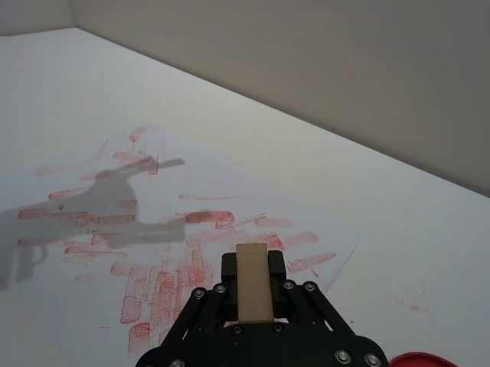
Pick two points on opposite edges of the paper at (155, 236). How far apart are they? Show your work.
Physical size ≈ 21.8 cm
Edges: (12, 292), (275, 190)
Size in pixels = √((275 − 12)² + (292 − 190)²) = 282 px
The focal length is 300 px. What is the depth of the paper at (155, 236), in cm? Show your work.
Depth = focal length × physical size ÷ size in pixels = 300 × 21.8 ÷ 282 = 23.2 cm
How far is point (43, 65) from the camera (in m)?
0.497
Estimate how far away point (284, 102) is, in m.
0.427
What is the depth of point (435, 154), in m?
0.340
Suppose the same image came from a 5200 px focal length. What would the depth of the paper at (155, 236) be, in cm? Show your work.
Depth = focal length × physical size ÷ size in pixels = 5200 × 21.8 ÷ 282 = 402.0 cm
